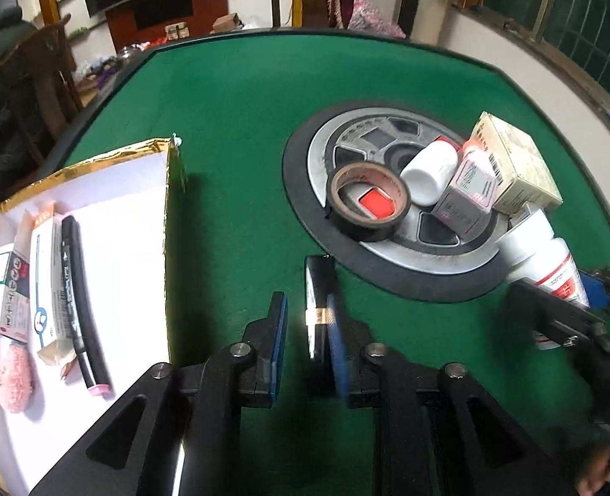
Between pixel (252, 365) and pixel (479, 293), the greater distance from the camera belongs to pixel (479, 293).
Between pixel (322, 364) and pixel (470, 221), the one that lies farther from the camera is pixel (470, 221).
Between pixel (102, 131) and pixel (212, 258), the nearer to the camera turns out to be pixel (212, 258).
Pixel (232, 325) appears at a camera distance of 5.7 inches.
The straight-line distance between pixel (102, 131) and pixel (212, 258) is 10.7 inches.
